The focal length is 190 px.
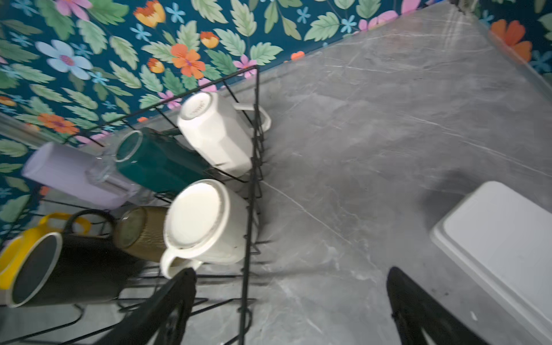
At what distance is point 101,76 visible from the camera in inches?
19.11

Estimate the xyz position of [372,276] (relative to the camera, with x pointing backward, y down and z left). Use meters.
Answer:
(-0.222, 0.119, -0.095)

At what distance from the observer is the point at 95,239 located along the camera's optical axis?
0.278 meters

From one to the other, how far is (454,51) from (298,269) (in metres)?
0.401

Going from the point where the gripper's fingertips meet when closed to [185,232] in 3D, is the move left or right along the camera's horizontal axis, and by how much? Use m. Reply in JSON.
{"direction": "left", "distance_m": 0.110}

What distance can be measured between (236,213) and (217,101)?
136mm

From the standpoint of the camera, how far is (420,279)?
207mm

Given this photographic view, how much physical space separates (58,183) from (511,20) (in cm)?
80.1

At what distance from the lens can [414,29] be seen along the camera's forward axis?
36.4 centimetres

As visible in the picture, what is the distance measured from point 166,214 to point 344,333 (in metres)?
0.254

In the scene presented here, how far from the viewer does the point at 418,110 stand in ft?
0.956

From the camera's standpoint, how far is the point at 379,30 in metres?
0.393

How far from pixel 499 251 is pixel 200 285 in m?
0.343

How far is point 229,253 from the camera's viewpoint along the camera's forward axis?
22.0 cm

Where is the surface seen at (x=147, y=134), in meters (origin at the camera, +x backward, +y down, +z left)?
(-0.257, -0.039, 0.188)

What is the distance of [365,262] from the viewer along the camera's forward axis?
0.231 meters

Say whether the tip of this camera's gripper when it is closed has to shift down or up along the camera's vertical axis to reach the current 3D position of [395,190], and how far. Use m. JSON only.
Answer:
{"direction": "up", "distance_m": 0.021}

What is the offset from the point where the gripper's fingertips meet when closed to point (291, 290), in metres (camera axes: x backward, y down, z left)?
(-0.149, 0.096, -0.004)

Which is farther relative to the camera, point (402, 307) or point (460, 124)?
point (460, 124)

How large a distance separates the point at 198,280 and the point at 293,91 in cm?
35.8

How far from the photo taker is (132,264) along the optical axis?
1.020 feet

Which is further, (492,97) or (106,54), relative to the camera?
(106,54)

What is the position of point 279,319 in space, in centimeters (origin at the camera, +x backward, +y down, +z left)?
(-23.4, 17.4, 1.1)

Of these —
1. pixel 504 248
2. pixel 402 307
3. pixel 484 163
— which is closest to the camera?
pixel 402 307

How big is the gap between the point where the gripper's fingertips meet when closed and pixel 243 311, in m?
0.076

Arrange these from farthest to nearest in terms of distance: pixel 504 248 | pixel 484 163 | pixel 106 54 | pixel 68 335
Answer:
pixel 106 54 → pixel 68 335 → pixel 484 163 → pixel 504 248

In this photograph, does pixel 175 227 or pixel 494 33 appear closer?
pixel 175 227
